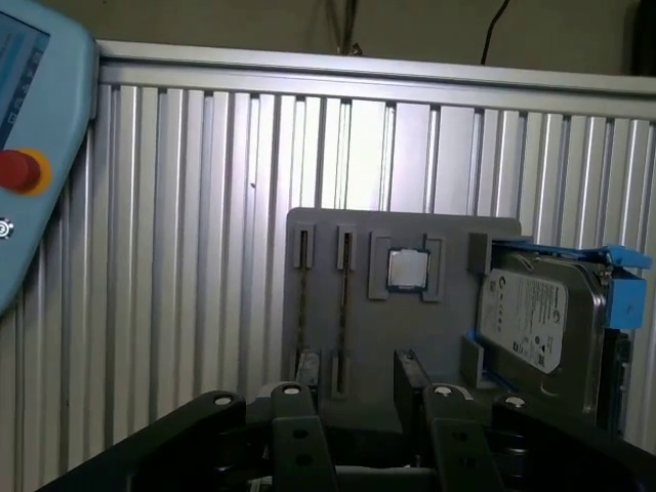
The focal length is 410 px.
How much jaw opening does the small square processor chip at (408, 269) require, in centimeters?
3.2 centimeters
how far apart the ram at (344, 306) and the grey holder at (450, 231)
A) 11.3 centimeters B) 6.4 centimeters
A) 11.3 centimeters
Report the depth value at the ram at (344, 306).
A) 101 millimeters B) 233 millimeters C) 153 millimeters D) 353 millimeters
D) 353 millimeters
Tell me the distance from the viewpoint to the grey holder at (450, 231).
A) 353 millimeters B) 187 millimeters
A) 353 millimeters
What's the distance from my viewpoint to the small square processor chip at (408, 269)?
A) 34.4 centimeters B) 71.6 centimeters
A) 34.4 centimeters
